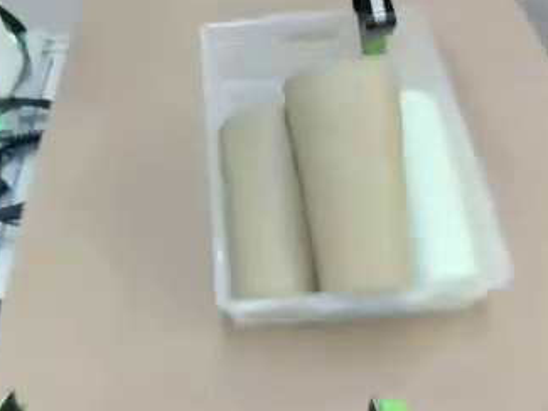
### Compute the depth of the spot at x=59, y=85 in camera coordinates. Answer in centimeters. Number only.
66

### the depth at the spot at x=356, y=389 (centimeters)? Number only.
44

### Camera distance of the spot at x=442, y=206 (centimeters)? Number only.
46

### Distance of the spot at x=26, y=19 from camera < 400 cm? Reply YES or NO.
YES

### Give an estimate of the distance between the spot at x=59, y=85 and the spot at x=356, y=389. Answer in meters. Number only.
0.46

